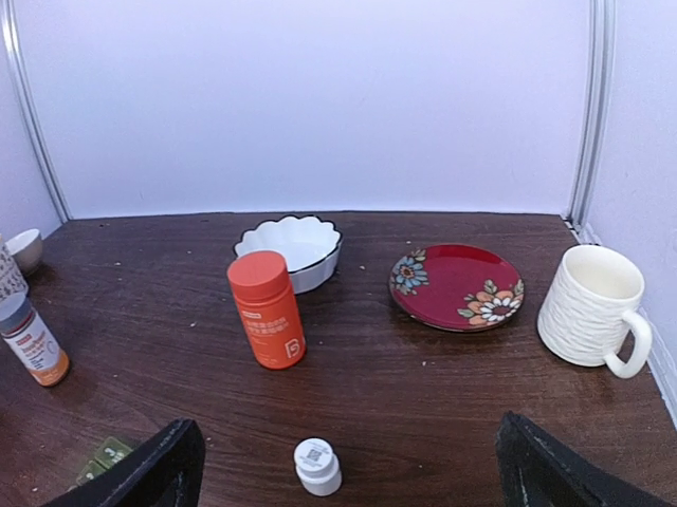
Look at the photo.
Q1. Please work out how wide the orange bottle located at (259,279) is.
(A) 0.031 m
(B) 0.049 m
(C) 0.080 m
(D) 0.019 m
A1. B

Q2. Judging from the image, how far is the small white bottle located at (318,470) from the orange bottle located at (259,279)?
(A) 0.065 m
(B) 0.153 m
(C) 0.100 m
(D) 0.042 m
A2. B

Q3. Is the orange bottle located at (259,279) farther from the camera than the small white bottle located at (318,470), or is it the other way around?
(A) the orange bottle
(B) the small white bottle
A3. A

